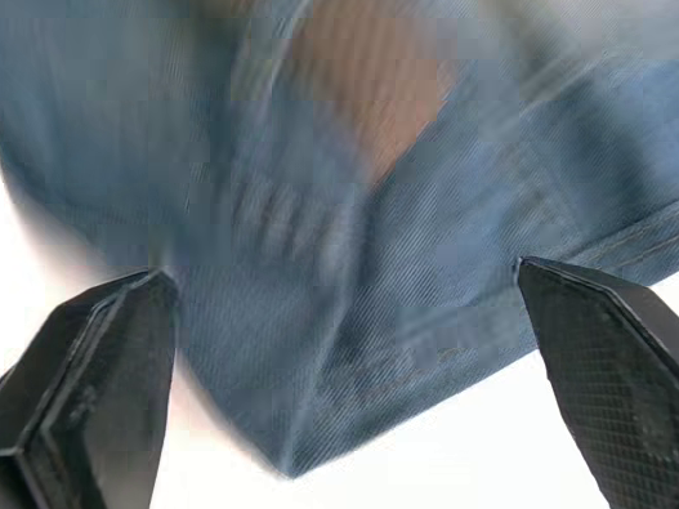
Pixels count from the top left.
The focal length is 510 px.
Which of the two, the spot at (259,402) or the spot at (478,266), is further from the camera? The spot at (478,266)
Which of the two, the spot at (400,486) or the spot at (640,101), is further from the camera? The spot at (640,101)
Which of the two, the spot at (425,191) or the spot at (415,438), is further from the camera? The spot at (425,191)
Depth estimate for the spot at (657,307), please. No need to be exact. Around 7 centimetres
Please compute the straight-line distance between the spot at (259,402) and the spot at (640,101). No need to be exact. Around 18 centimetres
